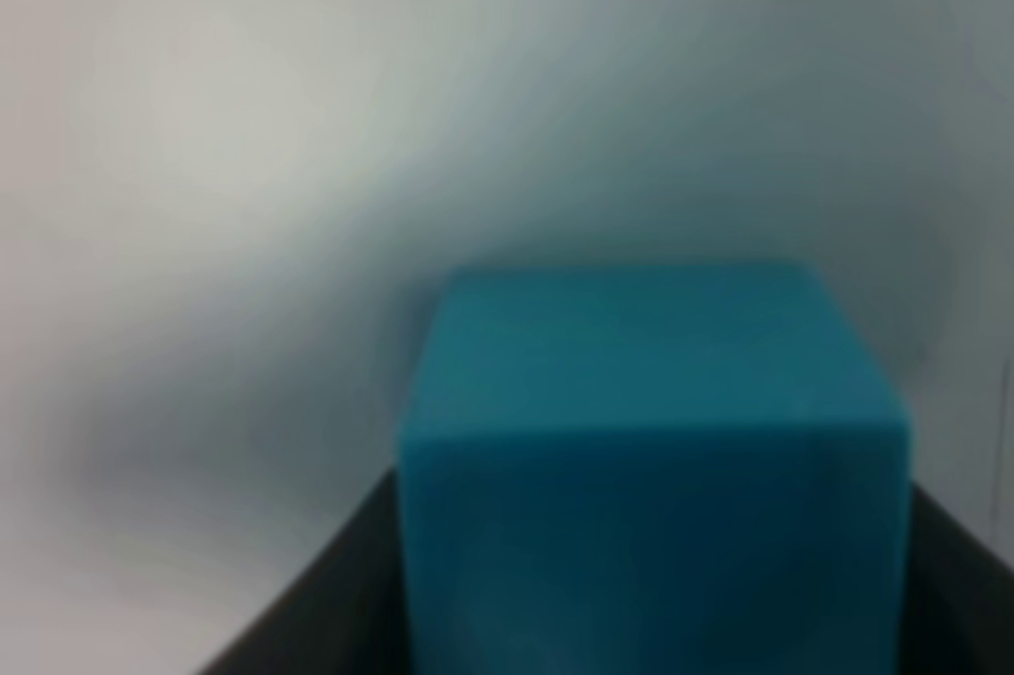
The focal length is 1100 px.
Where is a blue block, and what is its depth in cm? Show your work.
Position in the image: (654, 401)
Edges: (398, 468), (908, 468)
Apparent span = 908 − 398 = 510 px
Real span ≈ 3.6 cm
Distance = focal length × real span ÷ apparent span = 1100 × 3.6 ÷ 510 = 7.8 cm
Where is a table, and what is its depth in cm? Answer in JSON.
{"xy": [238, 72], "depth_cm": 10.2}
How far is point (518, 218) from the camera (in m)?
0.107
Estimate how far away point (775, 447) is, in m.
0.078
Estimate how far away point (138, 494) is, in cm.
11.1
